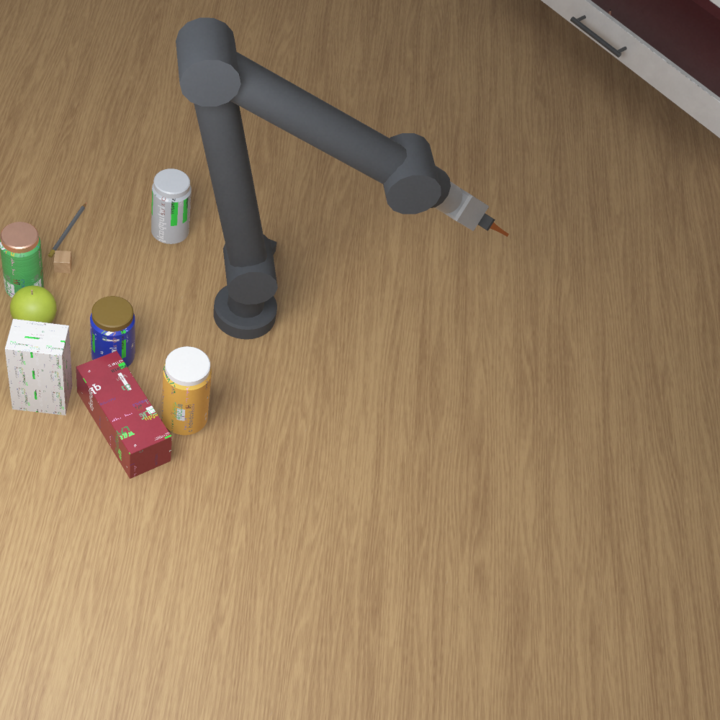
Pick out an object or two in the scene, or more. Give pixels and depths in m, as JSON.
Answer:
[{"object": "jar", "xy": [21, 257], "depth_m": 2.061}]

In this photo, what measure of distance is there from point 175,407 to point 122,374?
0.109 metres

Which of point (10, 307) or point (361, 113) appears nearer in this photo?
point (10, 307)

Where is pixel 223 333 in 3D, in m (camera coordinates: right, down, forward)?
(-0.239, -0.047, 2.175)

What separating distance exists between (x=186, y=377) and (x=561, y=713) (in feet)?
2.487

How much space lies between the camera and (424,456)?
2.076m

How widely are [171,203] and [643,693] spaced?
1136 mm

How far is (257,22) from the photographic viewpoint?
271.9 cm

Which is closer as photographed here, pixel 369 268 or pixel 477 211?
pixel 477 211

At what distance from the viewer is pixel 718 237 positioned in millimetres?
2514

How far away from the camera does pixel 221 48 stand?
1.708 meters

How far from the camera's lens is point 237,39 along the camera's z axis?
8.770 feet

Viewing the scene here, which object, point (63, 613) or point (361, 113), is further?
point (361, 113)

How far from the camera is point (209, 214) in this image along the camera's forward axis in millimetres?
2344

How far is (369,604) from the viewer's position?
189.4cm

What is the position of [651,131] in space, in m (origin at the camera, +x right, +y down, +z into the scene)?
(0.633, -0.496, 2.691)

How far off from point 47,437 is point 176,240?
47.5cm

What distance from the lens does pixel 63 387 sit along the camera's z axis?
6.435ft
